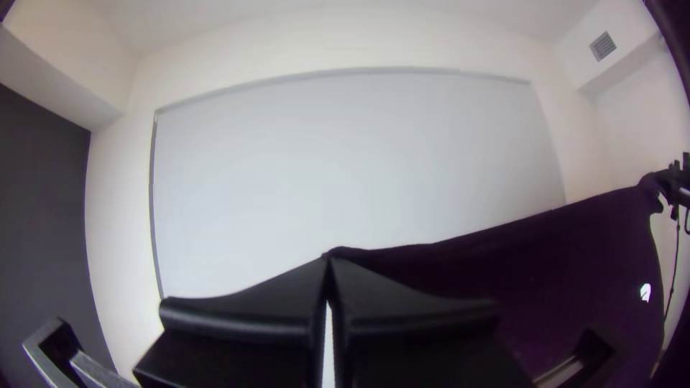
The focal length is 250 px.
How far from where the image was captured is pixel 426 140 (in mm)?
782

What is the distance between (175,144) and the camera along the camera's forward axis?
0.81m

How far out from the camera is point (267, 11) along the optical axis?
0.85m

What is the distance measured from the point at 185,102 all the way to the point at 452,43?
1143 mm

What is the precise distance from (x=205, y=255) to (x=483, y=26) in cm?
161.7

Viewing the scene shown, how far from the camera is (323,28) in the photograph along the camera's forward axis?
32.75 inches

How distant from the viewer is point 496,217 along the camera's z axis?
0.75 metres

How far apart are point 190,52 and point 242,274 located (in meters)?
0.96

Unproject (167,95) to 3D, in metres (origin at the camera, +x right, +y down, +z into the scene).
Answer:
(-0.671, -0.435, 0.817)

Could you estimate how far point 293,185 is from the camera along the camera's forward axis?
0.78 metres

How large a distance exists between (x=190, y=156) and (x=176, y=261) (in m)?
0.39

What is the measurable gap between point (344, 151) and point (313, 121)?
147 millimetres

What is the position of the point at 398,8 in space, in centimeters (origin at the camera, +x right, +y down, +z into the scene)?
(32.0, -86.1, 84.1)

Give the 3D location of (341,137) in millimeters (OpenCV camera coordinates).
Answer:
(44, -199, 789)

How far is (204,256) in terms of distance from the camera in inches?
30.28

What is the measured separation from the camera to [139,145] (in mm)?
802

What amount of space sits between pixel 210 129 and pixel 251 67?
0.933 ft

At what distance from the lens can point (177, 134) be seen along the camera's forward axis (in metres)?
0.81
